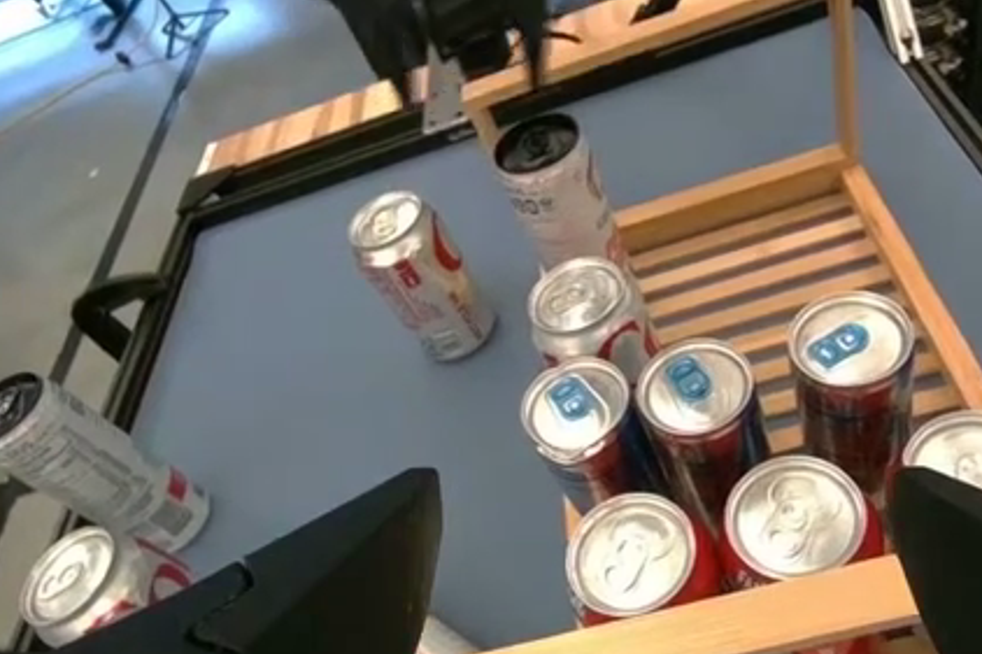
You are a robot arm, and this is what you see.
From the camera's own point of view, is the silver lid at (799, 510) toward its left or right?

right

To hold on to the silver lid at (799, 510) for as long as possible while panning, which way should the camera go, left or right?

right

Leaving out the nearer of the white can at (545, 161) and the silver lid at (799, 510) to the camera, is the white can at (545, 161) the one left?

yes

